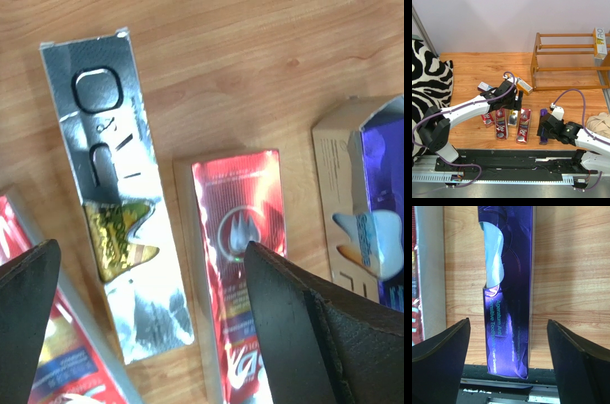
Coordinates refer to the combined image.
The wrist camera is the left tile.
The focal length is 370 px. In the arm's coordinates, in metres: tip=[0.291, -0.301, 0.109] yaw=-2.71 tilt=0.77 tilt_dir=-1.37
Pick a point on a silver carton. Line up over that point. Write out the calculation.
Silver carton: at (110, 151)
Spot straight below the gripper: (130, 226)
Offset right in the image ≈ -0.012 m
Offset up in the image ≈ 0.041 m
Image right, in the arm's axes = (cos(yaw), sin(yaw)) = (cos(-2.71), sin(-2.71)) = (-0.908, -0.418)
Image up, in the arm's axes = (-sin(yaw), cos(yaw)) = (0.418, -0.908)
Move = offset right × image right + offset up × image up = -0.012 × (-0.908, -0.418) + 0.041 × (0.418, -0.908) = (0.028, -0.032) m
Target = tip + move = (0.291, -0.301) + (0.028, -0.032) = (0.319, -0.333) m
Length of the move = √(0.028² + (-0.032)²) = 0.043 m
Lined up to begin with (within 0.02 m)? 0.043 ≥ 0.02, so no
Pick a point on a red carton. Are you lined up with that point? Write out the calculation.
Red carton: at (236, 219)
Spot straight below the gripper: (130, 226)
Offset right in the image ≈ 0.065 m
Offset up in the image ≈ 0.002 m
Image right, in the arm's axes = (cos(yaw), sin(yaw)) = (cos(-2.71), sin(-2.71)) = (-0.908, -0.418)
Image up, in the arm's axes = (-sin(yaw), cos(yaw)) = (0.418, -0.908)
Move = offset right × image right + offset up × image up = 0.065 × (-0.908, -0.418) + 0.002 × (0.418, -0.908) = (-0.058, -0.029) m
Target = tip + move = (0.291, -0.301) + (-0.058, -0.029) = (0.233, -0.330) m
Length of the move = √((-0.058)² + (-0.029)²) = 0.065 m
Lined up (within 0.02 m)? 0.065 ≥ 0.02, so no
